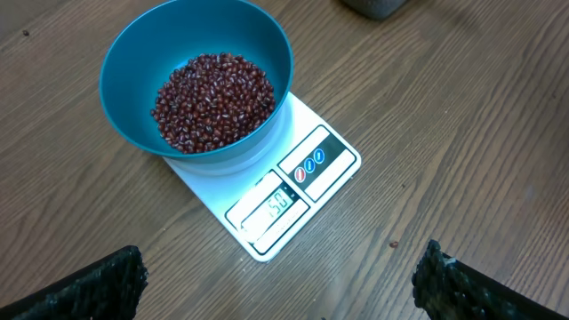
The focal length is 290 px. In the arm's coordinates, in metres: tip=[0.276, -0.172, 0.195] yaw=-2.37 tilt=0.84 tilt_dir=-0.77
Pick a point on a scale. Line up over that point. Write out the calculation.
Scale: at (263, 190)
Spot straight below the gripper: (291, 272)
Gap right in the picture ~ -0.027 m
Gap up in the picture ~ 0.077 m
Picture right, in the arm's axes = (cos(yaw), sin(yaw)) = (cos(-2.37), sin(-2.37)) = (-0.717, -0.697)
Picture up, in the arm's axes = (-sin(yaw), cos(yaw)) = (0.697, -0.717)
Move = gap right * picture right + gap up * picture up = -0.027 * (-0.717, -0.697) + 0.077 * (0.697, -0.717) = (0.073, -0.036) m
Target = tip + move = (0.276, -0.172) + (0.073, -0.036) = (0.349, -0.208) m
Distance to move = sqrt(0.073**2 + (-0.036)**2) = 0.081 m
Lined up already (within 0.02 m)? 0.081 >= 0.02, so no
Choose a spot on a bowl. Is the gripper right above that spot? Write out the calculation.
Bowl: at (184, 29)
Spot straight below the gripper: (291, 272)
Gap right in the picture ~ -0.109 m
Gap up in the picture ~ 0.230 m
Picture right, in the arm's axes = (cos(yaw), sin(yaw)) = (cos(-2.37), sin(-2.37)) = (-0.717, -0.697)
Picture up, in the arm's axes = (-sin(yaw), cos(yaw)) = (0.697, -0.717)
Move = gap right * picture right + gap up * picture up = -0.109 * (-0.717, -0.697) + 0.230 * (0.697, -0.717) = (0.238, -0.089) m
Target = tip + move = (0.276, -0.172) + (0.238, -0.089) = (0.514, -0.261) m
Distance to move = sqrt(0.238**2 + (-0.089)**2) = 0.254 m
Lined up (within 0.02 m)? 0.254 >= 0.02, so no
